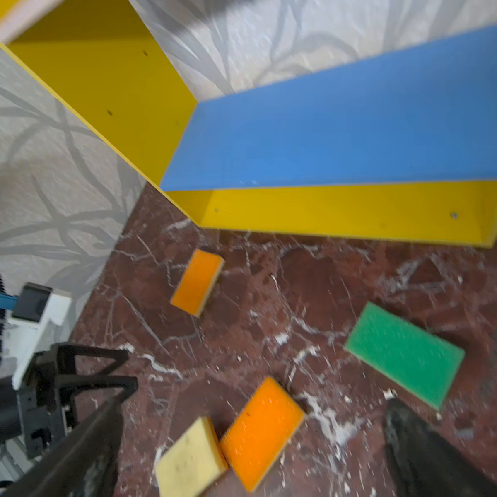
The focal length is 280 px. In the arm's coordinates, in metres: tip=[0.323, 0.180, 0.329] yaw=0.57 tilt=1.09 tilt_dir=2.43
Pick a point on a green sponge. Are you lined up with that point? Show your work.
Green sponge: pixel (404, 355)
Where the gripper would land, going straight down: (376, 429)
Error right in the image ~ 0.051 m
Error up in the image ~ 0.072 m
Image right, in the arm's axes = (cos(yaw), sin(yaw)) = (cos(0.57), sin(0.57)) = (0.842, 0.540)
Image up, in the arm's axes = (-sin(yaw), cos(yaw)) = (-0.540, 0.842)
Move = error right * image right + error up * image up = 0.051 * (0.842, 0.540) + 0.072 * (-0.540, 0.842) = (0.004, 0.088) m
Target = tip + move = (0.323, 0.180) + (0.004, 0.088) = (0.327, 0.268) m
Distance to move = sqrt(0.004**2 + 0.088**2) = 0.088 m
Lined up (within 0.02 m)? 0.088 >= 0.02, so no
